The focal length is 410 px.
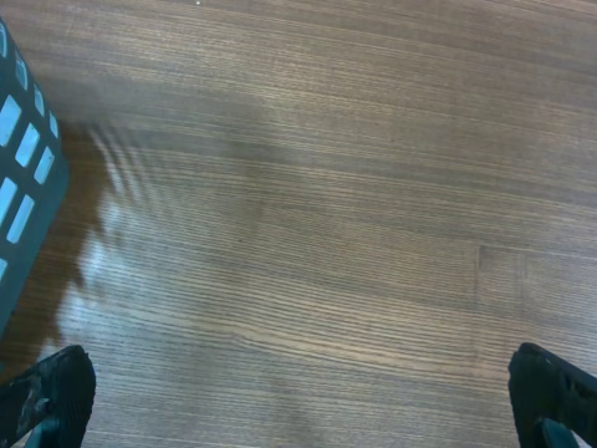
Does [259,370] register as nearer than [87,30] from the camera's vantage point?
Yes

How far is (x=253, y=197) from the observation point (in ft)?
0.967

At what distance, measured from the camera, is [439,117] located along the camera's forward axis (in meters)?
0.334

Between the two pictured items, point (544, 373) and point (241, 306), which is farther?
point (241, 306)

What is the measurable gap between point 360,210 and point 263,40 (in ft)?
0.560

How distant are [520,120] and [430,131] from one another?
0.276 feet

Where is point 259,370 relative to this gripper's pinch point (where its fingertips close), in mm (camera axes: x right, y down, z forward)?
(-25, 59, 161)

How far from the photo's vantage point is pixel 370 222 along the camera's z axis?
0.975 ft

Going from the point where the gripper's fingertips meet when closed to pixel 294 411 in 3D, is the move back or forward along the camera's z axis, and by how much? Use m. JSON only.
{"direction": "forward", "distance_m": 0.155}

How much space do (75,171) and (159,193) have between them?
62 mm

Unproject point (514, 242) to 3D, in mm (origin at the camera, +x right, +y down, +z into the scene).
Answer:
(164, 14, 303)

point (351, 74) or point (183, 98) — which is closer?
point (183, 98)

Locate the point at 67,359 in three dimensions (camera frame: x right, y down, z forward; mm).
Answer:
(-51, 30, 89)

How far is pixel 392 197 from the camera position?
30.6cm

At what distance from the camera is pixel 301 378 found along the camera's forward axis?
0.257m

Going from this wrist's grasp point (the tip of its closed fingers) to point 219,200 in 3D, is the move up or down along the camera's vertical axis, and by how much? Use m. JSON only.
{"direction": "up", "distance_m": 0.051}

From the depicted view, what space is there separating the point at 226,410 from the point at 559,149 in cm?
33.0

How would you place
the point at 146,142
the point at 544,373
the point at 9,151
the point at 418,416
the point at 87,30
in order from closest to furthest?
the point at 544,373
the point at 9,151
the point at 418,416
the point at 146,142
the point at 87,30

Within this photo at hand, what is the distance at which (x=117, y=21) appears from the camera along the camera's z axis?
336 mm

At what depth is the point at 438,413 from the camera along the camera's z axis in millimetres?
258

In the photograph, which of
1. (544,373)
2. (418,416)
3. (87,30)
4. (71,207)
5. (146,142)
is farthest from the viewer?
(87,30)

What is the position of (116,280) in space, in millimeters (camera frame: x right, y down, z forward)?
(-120, 37, 266)

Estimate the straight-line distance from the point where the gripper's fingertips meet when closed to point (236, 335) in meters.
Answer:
0.176

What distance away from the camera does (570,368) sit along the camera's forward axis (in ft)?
0.246

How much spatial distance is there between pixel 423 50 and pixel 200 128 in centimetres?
20.9

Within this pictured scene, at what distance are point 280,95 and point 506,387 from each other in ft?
0.888

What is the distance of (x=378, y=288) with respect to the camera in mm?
281
